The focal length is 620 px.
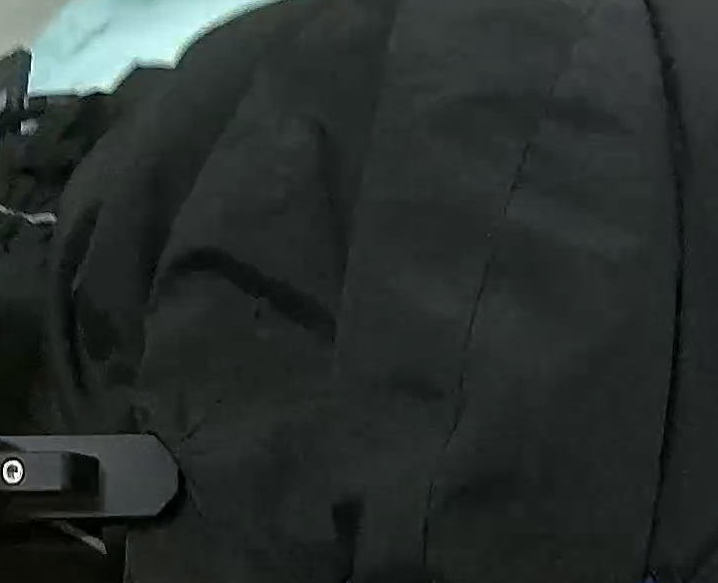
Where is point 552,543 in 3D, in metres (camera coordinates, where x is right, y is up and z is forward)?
(0.031, -0.041, 0.090)

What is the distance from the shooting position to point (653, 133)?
11.1cm

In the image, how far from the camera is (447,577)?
0.297ft

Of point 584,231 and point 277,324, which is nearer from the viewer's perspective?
point 584,231

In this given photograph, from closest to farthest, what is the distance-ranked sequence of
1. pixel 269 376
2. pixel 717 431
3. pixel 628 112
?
1. pixel 717 431
2. pixel 628 112
3. pixel 269 376

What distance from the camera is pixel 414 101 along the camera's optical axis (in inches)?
5.15

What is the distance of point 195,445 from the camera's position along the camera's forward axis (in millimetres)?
140

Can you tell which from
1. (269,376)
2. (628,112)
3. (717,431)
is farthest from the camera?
(269,376)

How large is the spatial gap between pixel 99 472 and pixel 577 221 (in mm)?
124

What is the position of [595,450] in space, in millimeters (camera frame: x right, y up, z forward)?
(40, -26, 95)

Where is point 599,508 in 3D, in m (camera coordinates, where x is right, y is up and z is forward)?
(0.040, -0.036, 0.091)

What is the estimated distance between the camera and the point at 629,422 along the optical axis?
9.6 cm

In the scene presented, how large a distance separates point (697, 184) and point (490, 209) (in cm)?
4.3

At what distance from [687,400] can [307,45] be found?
5.26 inches

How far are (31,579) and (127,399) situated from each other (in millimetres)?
66

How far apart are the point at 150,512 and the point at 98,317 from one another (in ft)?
0.207

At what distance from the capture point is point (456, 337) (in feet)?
0.349

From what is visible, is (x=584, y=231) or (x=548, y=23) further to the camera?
(x=548, y=23)

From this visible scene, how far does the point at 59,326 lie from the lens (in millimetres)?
187

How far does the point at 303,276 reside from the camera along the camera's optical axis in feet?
0.447

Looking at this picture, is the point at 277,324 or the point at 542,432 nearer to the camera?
the point at 542,432

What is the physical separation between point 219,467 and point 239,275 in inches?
1.73

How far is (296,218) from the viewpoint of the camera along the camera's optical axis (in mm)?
140
